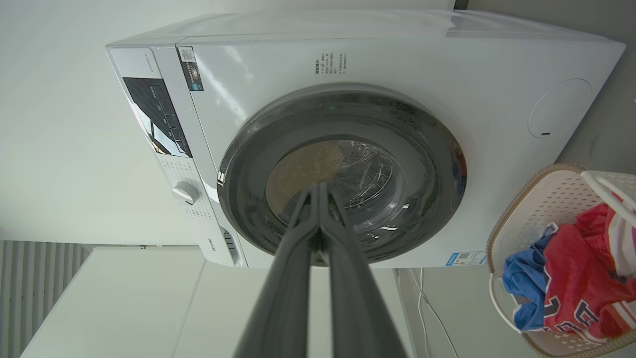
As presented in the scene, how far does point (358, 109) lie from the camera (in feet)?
1.192

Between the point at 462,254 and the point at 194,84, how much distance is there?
773mm

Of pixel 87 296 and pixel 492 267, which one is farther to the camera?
pixel 87 296

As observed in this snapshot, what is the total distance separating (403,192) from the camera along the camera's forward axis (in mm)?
531

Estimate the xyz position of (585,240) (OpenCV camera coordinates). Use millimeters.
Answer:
(455, 110, 391)

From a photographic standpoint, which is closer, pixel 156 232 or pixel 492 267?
pixel 492 267

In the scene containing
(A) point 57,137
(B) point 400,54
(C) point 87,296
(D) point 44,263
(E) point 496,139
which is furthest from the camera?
(D) point 44,263

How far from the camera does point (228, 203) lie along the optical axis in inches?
19.24

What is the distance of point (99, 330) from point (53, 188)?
80.8 cm

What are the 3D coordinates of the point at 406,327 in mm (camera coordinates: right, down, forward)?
(465, 780, 1243)

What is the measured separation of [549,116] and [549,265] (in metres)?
0.259

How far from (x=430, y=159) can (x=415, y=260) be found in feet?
1.302

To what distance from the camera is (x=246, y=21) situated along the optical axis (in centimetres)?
55.2

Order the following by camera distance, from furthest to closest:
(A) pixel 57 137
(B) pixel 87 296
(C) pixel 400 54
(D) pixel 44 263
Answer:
(D) pixel 44 263, (B) pixel 87 296, (A) pixel 57 137, (C) pixel 400 54

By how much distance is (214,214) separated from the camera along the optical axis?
58.2 centimetres

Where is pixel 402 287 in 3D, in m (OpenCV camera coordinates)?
(0.496, 0.633, 1.390)

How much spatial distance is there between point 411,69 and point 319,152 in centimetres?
22.2

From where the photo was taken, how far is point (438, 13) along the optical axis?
2.273 feet

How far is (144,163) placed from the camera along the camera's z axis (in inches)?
47.42

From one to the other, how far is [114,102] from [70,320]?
1.215 m

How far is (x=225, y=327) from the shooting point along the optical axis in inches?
49.14

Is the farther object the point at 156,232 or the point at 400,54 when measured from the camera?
the point at 156,232

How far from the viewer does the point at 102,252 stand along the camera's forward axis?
1607mm
